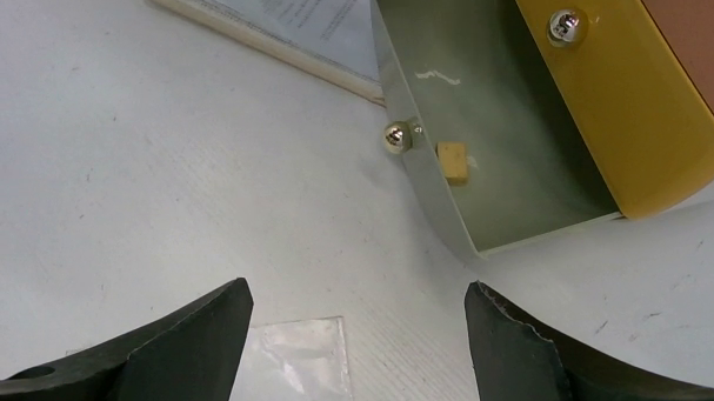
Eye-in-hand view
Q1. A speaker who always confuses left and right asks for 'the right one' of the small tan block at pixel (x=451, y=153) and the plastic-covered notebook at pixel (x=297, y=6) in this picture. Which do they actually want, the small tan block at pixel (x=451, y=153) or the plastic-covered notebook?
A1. the plastic-covered notebook

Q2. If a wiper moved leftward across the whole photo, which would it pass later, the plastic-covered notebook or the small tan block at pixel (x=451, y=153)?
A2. the plastic-covered notebook

